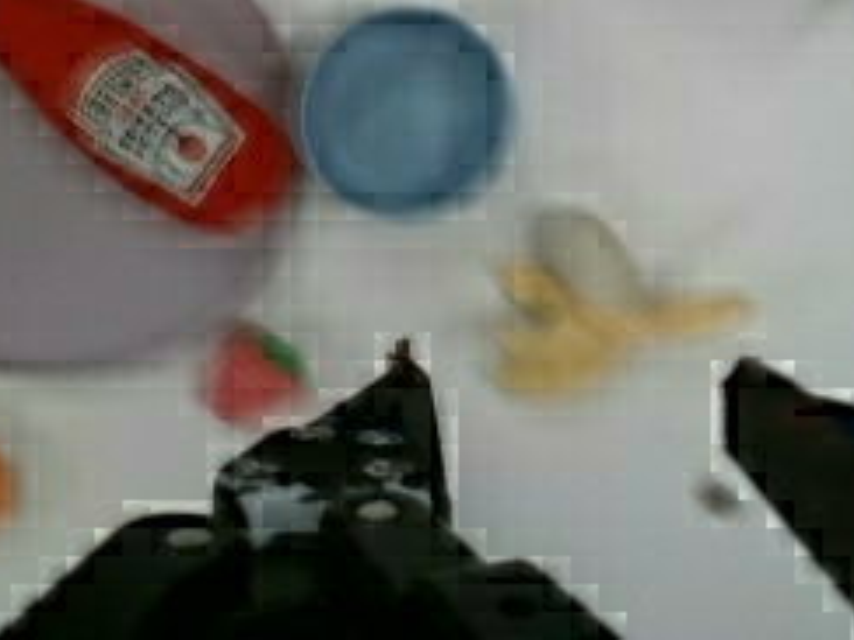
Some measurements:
(1) If the red strawberry toy were packed so it is in the same image column as the red ketchup bottle at 99,78, would that mean pushing it left?
Solution: Yes
(2) Would a robot be mistaken if it reported that the red ketchup bottle at 99,78 appears left of the red strawberry toy in the camera image?
Solution: No
(3) If a gripper is opened to exactly fit the red strawberry toy and then used on the round blue bowl at 404,110, would the opening be too narrow or too wide?
Solution: Too narrow
(4) If you resized a life-size image of the round blue bowl at 404,110 to match the actual dimensions of the red strawberry toy, would you be shrinking it?
Solution: Yes
(5) If you cropped rows off the bottom of the photo one at a time, which of the red strawberry toy or the red ketchup bottle at 99,78 would disappear first?
Solution: The red strawberry toy
